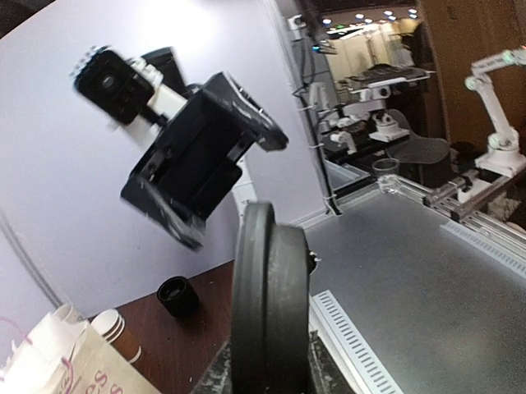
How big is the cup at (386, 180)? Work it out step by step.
Physical span ≈ 11.3 cm
Edges: (385, 158), (387, 193)
Span in pixels = √((387 - 385)² + (193 - 158)²) = 35 px
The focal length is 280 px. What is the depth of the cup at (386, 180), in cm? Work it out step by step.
Distance = focal length × physical span / span in pixels = 280 × 11.3 / 35 = 90.4 cm
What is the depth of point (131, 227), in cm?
75.5
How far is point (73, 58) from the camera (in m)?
0.550
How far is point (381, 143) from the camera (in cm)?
125.5
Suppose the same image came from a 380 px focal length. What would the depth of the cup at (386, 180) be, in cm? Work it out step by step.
Distance = focal length × physical span / span in pixels = 380 × 11.3 / 35 = 122.7 cm
